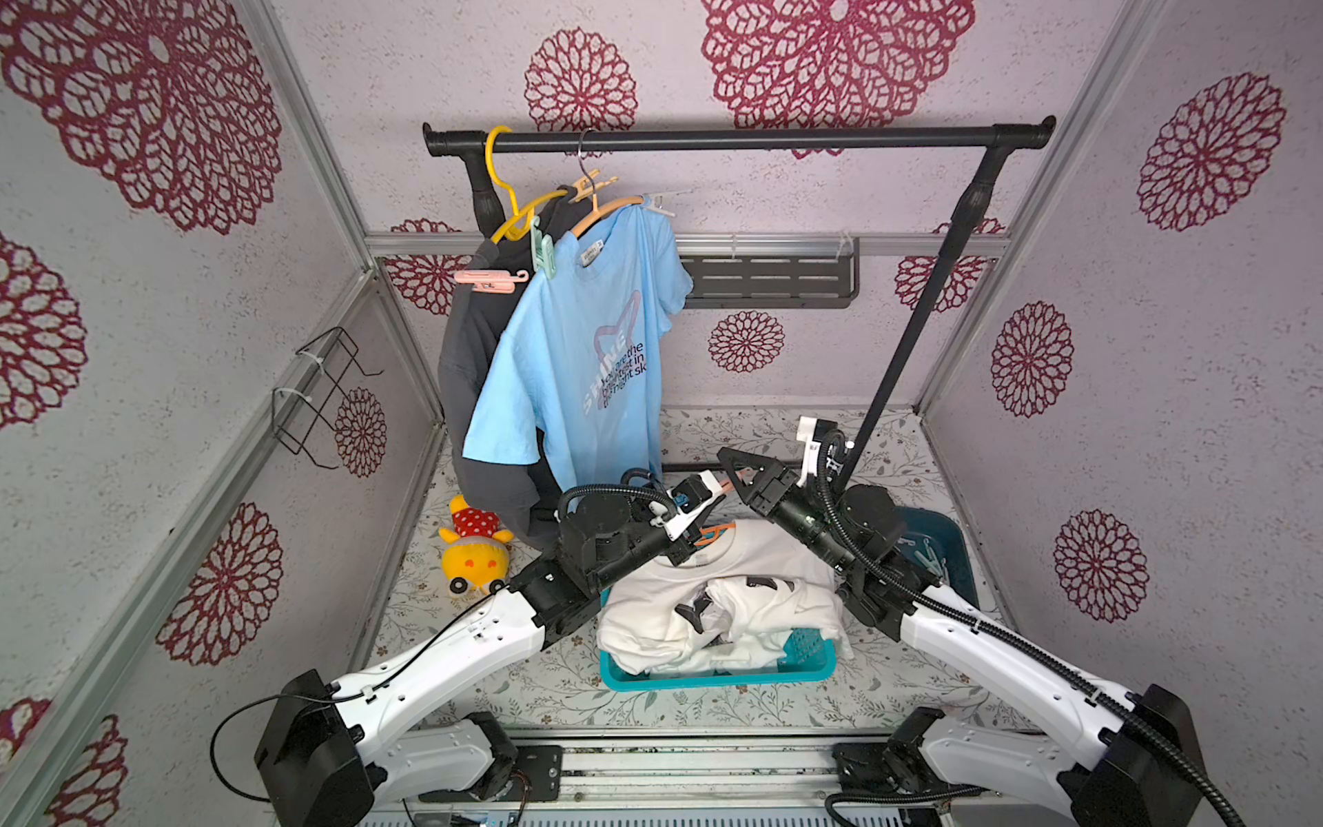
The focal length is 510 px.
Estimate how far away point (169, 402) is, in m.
0.59
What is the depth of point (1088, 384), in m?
0.81
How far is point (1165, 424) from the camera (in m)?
0.69
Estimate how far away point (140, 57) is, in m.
0.55
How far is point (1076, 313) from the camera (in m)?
0.83
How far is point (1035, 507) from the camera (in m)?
0.92
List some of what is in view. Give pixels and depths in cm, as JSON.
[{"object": "mint green clothespin", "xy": [542, 244], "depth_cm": 49.8}, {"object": "dark grey t-shirt", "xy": [473, 324], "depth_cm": 56.9}, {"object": "wooden hanger metal hook", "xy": [598, 212], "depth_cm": 58.7}, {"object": "beige clothespin", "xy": [582, 187], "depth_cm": 69.3}, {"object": "grey clothespin", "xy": [657, 203], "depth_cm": 68.8}, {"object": "yellow plastic hanger", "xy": [521, 222], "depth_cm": 62.0}]
